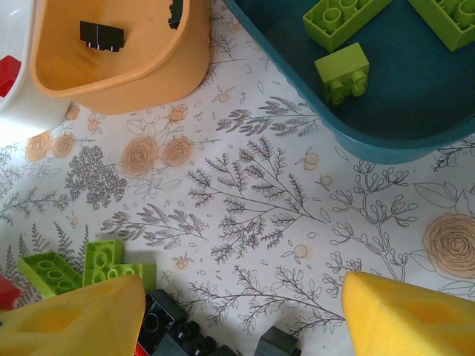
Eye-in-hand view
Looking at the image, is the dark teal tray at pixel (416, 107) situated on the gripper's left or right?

Measured against the claw, the dark teal tray at pixel (416, 107) lies right.

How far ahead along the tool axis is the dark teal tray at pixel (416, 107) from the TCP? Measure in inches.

Along the gripper's pointing direction, the dark teal tray at pixel (416, 107) lies ahead of the fingertips by 5.3 in.

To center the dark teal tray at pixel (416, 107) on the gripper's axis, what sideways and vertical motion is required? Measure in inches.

Aligning the claw with the dark teal tray at pixel (416, 107) in gripper coordinates takes 4.9 in right and 1.2 in up.

